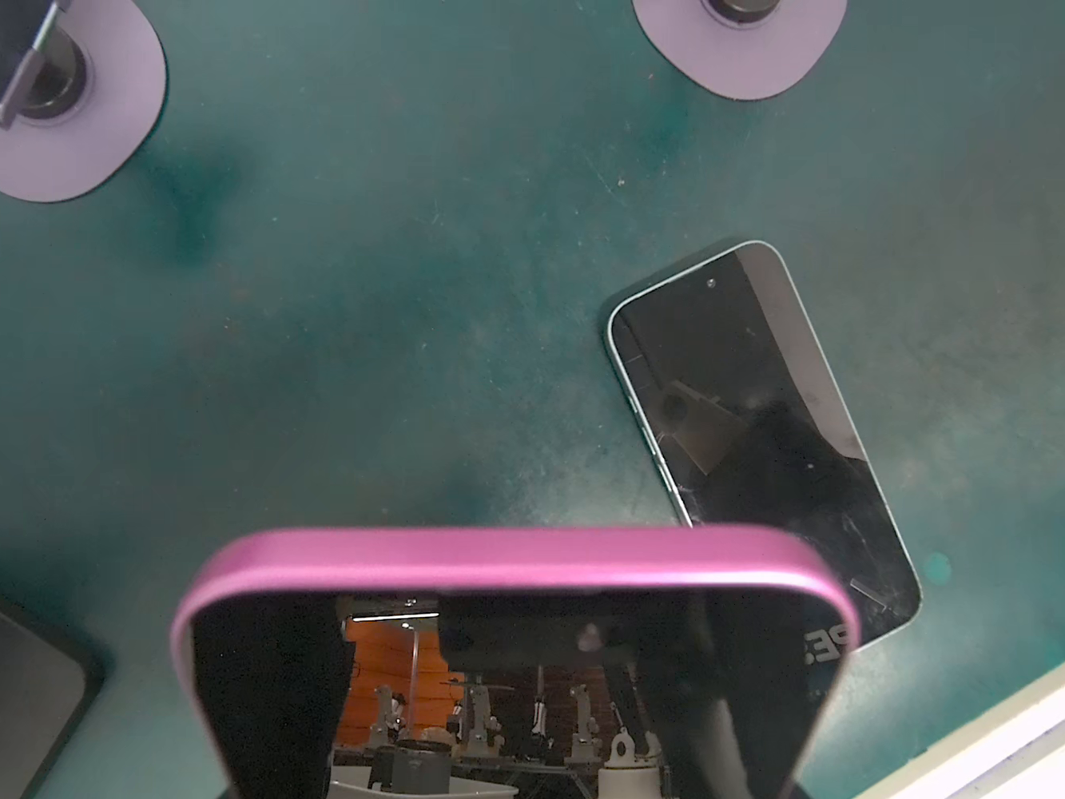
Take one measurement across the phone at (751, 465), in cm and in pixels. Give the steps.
True size ≈ 7.3 cm
Endpoints: (672, 499), (852, 422)
Size in the image = √((852 − 672)² + (499 − 422)²) = 196 px
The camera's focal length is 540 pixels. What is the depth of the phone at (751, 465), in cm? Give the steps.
Distance = focal length × true size / size in the image = 540 × 7.3 / 196 = 20.1 cm
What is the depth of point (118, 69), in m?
0.200
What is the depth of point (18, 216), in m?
0.198
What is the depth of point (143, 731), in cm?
19.4
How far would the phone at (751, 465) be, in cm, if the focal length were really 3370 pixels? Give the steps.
Distance = focal length × true size / size in the image = 3370 × 7.3 / 196 = 125.5 cm
